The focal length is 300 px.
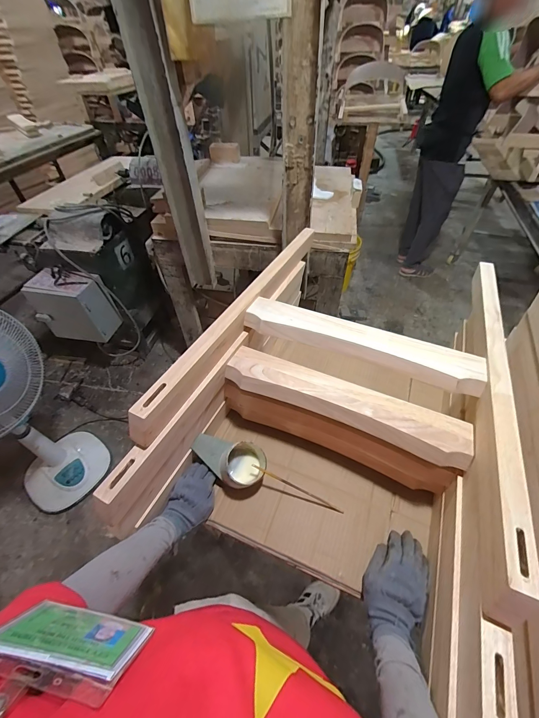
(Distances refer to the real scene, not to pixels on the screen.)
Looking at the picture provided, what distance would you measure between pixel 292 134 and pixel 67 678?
3.815 ft

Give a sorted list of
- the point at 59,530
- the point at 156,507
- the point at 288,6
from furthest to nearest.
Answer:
the point at 59,530
the point at 288,6
the point at 156,507

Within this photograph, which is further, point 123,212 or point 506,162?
point 506,162

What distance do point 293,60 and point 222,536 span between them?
1599mm

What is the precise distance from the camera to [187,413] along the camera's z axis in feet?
1.74

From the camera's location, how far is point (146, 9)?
754 millimetres

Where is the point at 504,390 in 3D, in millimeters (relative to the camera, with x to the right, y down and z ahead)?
(367, 49, 473)

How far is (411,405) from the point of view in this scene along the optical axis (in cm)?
54.0

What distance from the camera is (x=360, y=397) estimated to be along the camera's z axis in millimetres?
546

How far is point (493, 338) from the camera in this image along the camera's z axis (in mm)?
558

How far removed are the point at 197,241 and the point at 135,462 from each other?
96.5 centimetres

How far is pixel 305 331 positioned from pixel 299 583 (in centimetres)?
103.5

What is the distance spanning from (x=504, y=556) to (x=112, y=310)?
68.88 inches

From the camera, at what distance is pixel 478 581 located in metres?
0.36

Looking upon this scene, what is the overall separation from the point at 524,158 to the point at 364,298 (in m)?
1.24

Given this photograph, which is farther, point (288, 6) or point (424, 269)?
point (424, 269)

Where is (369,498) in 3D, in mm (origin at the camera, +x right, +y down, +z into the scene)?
(194, 270, 585)

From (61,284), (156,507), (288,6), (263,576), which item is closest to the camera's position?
(156,507)

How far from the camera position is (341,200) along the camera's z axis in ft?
4.38

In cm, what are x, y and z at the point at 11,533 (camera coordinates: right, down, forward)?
(-109.2, 73.8, 127.9)

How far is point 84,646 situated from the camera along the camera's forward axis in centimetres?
21.0

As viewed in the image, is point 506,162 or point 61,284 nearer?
point 61,284

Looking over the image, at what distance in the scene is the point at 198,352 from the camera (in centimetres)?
52.3
